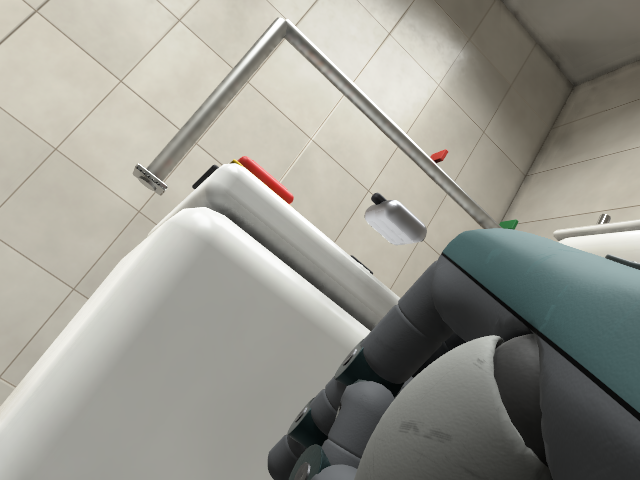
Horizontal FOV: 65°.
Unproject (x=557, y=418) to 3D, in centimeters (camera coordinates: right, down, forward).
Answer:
(3.2, 2.4, 6.8)

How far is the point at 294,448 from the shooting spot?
154mm

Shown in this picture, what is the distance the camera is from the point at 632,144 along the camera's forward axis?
1880 millimetres

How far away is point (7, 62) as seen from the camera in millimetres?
1476

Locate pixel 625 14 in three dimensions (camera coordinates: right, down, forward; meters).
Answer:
(1.268, -0.936, 2.087)

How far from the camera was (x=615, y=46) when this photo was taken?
87.50 inches

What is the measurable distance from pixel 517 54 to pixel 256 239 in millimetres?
2372

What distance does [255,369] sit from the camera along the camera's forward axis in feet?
1.112

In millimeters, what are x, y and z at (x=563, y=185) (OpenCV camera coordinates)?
(991, -222, 2048)

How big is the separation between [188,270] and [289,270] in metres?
0.076

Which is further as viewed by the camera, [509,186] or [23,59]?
[509,186]

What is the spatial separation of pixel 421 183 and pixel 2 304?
4.983 feet

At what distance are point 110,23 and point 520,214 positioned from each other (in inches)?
67.82

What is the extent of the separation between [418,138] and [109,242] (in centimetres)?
125.4

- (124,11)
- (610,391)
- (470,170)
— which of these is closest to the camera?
(610,391)

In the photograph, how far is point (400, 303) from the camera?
0.142m

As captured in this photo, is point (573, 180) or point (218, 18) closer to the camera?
point (218, 18)

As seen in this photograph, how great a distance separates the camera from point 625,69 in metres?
2.246

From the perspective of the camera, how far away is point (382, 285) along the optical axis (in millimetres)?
415

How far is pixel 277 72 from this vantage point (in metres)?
1.836

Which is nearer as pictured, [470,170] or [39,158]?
[39,158]

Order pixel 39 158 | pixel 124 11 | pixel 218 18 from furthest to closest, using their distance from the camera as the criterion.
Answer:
pixel 218 18 → pixel 124 11 → pixel 39 158

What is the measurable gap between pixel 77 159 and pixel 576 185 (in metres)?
1.806
